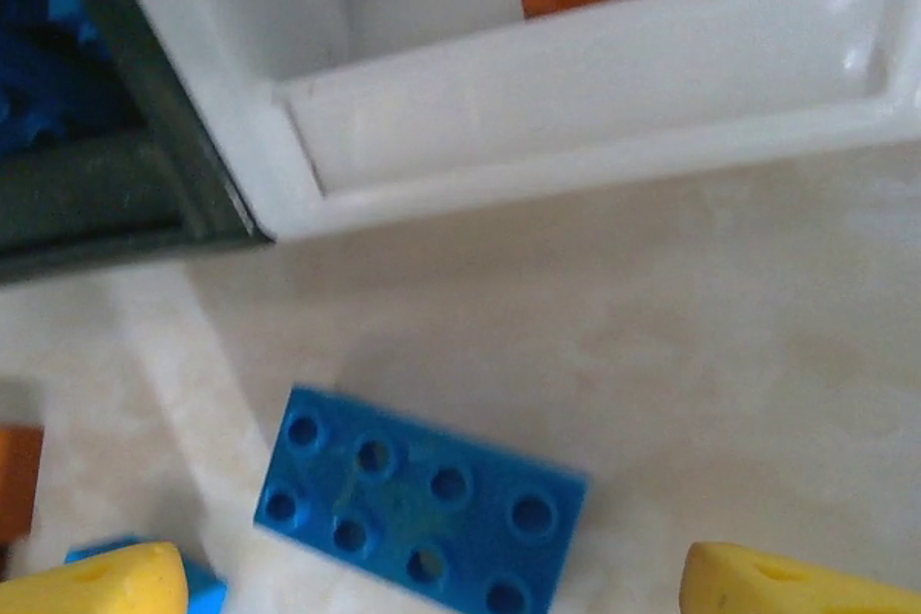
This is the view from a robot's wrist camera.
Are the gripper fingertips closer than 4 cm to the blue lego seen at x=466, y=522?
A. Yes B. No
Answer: A. Yes
